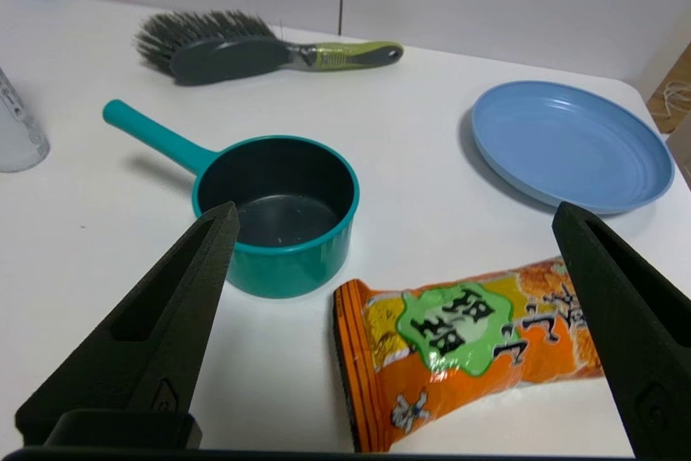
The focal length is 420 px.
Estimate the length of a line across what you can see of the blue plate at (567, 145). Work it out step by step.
True size ≈ 19.4 cm
Edges: (472, 112), (669, 186)
Size in the image = √((669 − 472)² + (186 − 112)²) = 210 px
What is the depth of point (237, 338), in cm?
28.0
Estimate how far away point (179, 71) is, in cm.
43.6
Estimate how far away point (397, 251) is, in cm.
33.7
